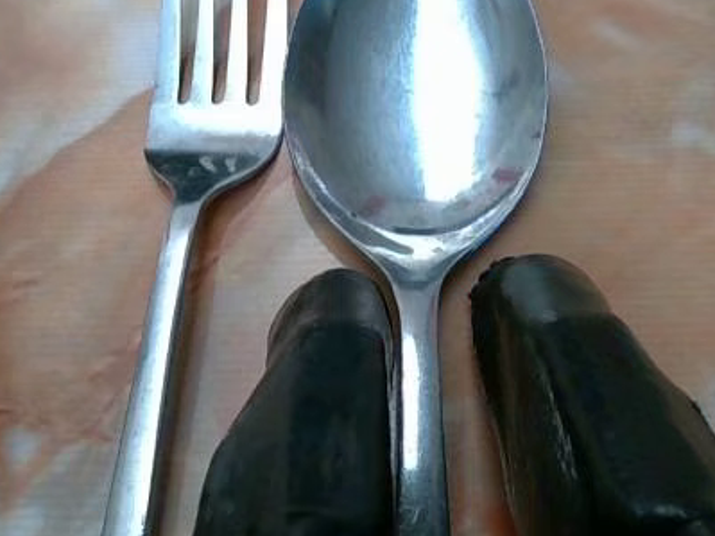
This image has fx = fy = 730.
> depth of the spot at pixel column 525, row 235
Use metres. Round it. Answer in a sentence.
The spot at pixel column 525, row 235 sits 0.12 m from the camera.
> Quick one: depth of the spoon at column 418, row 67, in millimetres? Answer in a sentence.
In this image, the depth of the spoon at column 418, row 67 is roughly 116 mm.
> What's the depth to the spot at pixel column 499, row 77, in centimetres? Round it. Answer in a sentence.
Along the camera's viewing axis, the spot at pixel column 499, row 77 is 12 cm out.
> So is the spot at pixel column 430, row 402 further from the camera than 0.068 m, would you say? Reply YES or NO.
YES.
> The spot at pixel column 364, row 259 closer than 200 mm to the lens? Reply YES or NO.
YES.
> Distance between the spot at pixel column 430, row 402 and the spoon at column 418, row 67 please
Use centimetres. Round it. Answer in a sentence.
The actual distance between the spot at pixel column 430, row 402 and the spoon at column 418, row 67 is close to 5 cm.
